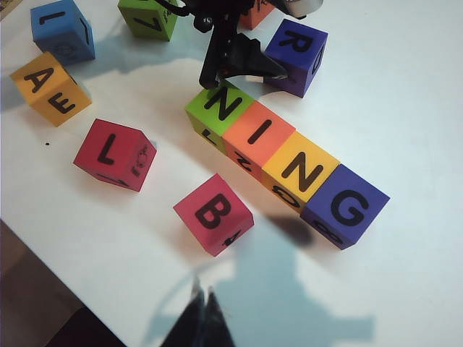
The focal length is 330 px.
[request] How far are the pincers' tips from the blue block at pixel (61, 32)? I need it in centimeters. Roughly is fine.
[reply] About 39cm
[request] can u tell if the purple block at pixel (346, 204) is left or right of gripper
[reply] Right
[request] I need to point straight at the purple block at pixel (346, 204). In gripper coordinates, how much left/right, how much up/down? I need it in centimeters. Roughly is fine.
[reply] Right: 10cm, down: 9cm
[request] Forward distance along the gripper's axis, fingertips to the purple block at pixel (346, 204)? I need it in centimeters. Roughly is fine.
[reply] About 16cm
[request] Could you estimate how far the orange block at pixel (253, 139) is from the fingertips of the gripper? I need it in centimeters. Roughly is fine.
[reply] About 22cm
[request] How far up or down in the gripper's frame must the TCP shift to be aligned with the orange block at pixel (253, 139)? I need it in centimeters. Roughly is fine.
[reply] Down: 5cm
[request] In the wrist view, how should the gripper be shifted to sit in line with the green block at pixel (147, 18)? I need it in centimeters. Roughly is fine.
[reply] Left: 10cm, up: 3cm
